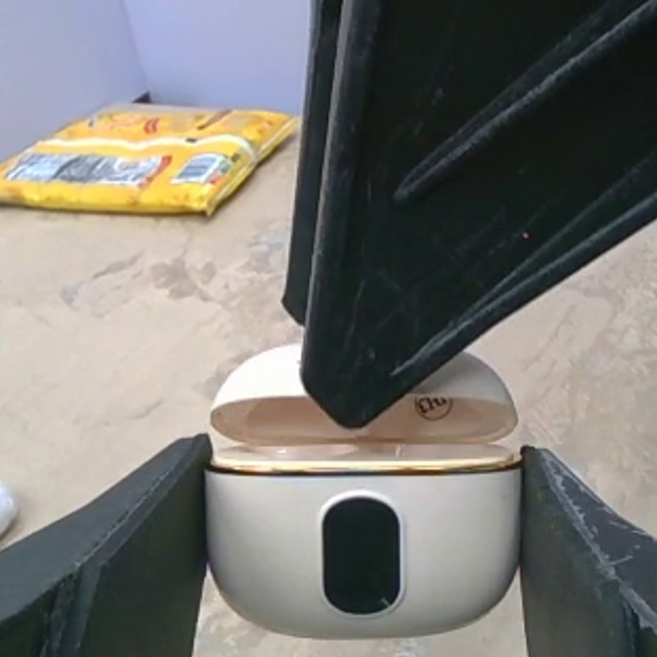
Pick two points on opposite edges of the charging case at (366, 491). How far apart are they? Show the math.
Real size: about 5.0 cm
Endpoints: (207, 491), (519, 491)
Apparent size = 519 - 207 = 312 px
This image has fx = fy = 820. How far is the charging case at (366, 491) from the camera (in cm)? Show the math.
Distance = focal length * real size / apparent size = 820 * 5.0 / 312 = 13.1 cm
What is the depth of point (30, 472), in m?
0.422
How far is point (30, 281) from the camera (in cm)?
58.7
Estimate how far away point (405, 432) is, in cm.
13.6
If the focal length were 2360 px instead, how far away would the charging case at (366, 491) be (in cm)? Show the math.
Distance = focal length * real size / apparent size = 2360 * 5.0 / 312 = 37.8 cm
